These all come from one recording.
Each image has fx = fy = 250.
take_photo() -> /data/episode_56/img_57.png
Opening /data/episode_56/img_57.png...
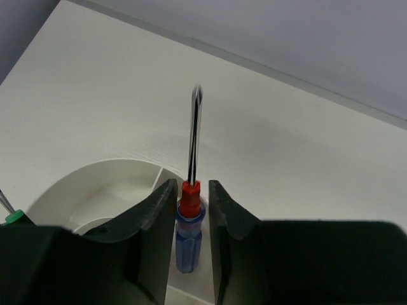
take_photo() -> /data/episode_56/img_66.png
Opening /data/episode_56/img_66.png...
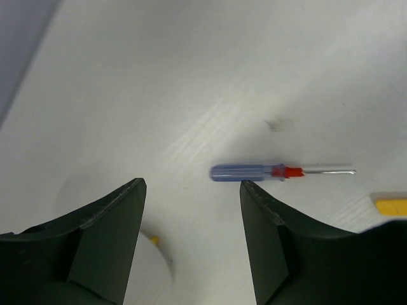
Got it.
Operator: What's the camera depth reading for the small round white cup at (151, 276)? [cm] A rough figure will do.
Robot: 25
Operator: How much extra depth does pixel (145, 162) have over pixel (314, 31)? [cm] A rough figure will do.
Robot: 7
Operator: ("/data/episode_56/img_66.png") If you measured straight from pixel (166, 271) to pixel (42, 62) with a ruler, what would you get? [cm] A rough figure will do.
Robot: 29
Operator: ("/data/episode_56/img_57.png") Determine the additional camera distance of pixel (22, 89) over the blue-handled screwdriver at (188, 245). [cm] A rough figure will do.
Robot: 14
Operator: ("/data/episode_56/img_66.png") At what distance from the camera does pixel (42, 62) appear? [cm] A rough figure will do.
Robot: 30
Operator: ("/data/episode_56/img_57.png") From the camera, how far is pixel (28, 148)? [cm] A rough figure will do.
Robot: 27
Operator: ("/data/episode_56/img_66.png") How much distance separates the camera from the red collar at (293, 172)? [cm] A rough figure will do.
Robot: 22
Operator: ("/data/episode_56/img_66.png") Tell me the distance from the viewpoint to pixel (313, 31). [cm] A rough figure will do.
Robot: 20
